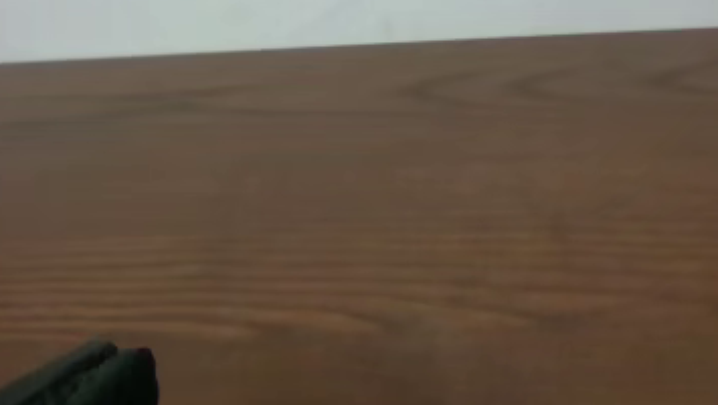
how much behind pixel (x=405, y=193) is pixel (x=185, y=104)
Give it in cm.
Just about 14.0 cm.
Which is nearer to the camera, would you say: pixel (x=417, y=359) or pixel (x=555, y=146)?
It looks like pixel (x=417, y=359) is nearer.
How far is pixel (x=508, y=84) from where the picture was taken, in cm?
It's about 51.9 cm away.
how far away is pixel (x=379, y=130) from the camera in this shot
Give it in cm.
It's 48.4 cm away.
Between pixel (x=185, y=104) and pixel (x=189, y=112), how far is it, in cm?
Just about 1.8 cm.
